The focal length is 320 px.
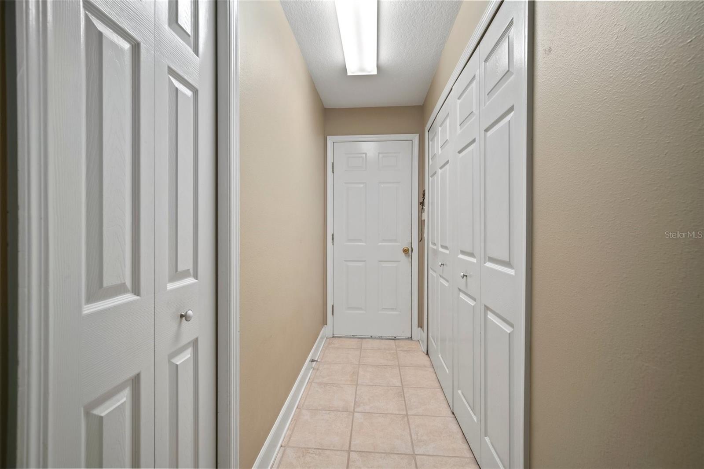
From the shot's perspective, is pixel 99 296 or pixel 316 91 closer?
pixel 99 296

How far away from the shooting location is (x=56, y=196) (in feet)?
1.95

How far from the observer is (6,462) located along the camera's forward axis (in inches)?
21.2

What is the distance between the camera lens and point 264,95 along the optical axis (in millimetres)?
1602

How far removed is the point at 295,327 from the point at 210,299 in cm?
118

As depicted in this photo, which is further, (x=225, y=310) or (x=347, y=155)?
(x=347, y=155)

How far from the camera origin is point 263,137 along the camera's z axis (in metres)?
1.58

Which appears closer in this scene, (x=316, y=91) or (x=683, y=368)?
(x=683, y=368)

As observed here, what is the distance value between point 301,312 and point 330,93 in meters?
2.10

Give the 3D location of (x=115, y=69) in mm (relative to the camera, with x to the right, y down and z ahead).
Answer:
(-539, -375, 738)

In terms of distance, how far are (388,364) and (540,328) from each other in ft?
6.55

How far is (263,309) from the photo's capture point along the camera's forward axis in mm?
1583

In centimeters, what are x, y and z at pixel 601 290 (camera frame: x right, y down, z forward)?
(60, 13, 78)

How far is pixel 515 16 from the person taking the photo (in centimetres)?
119

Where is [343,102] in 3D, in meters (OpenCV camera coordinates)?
(-0.09, -1.37, 3.37)

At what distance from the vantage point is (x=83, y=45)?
2.16ft

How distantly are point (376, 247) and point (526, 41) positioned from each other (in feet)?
8.40

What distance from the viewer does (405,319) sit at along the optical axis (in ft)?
11.5

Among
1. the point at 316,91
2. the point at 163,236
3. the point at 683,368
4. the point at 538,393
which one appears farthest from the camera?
the point at 316,91

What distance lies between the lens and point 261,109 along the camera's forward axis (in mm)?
1546

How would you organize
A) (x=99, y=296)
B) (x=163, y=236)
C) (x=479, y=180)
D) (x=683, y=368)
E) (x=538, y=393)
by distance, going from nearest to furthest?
(x=683, y=368), (x=99, y=296), (x=163, y=236), (x=538, y=393), (x=479, y=180)

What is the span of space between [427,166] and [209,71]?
2277mm

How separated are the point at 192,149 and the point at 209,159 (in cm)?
10
